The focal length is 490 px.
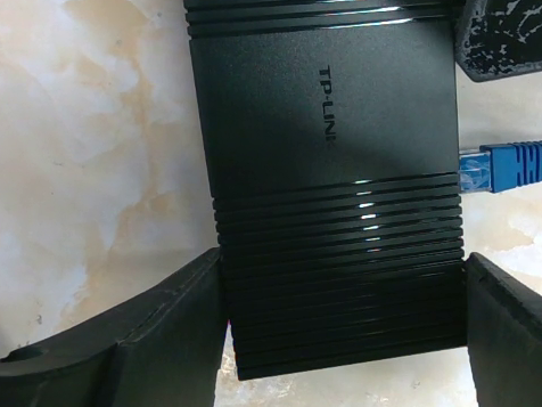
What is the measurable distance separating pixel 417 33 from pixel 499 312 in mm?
69

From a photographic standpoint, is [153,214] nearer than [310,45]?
No

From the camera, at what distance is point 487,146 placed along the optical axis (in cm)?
13.6

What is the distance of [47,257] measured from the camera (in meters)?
0.16

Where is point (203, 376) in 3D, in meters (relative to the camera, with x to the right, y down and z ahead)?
(-0.016, 0.042, 0.124)

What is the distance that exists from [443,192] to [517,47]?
40 millimetres

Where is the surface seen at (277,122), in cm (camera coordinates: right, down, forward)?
(0.2, -2.0, 12.2)

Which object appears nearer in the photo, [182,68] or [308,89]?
[308,89]

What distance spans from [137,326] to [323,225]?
5.2 cm

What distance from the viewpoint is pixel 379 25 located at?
0.381 ft

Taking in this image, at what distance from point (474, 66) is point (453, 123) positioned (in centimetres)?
1.6

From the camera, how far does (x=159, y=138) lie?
0.491 feet

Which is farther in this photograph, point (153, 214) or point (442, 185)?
point (153, 214)

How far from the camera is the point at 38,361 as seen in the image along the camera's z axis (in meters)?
0.07

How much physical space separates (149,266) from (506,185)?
10.9 cm

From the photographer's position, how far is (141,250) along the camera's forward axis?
156 mm

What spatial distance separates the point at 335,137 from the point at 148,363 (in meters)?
0.07

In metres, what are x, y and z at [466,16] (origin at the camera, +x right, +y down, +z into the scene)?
(0.046, -0.044, 0.110)

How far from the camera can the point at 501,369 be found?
102 millimetres

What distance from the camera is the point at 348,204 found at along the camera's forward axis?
12.5 centimetres

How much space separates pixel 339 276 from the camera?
12.8 centimetres
